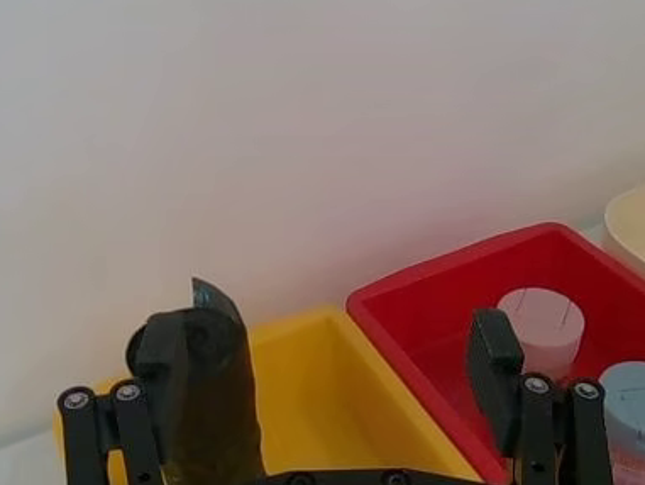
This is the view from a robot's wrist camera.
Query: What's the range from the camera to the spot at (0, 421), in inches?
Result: 17.1
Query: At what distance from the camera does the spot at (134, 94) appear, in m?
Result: 0.367
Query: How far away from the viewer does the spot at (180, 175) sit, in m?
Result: 0.403
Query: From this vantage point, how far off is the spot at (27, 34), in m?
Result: 0.327
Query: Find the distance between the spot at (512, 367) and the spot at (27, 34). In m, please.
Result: 0.284
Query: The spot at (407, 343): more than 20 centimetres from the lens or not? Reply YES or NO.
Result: YES
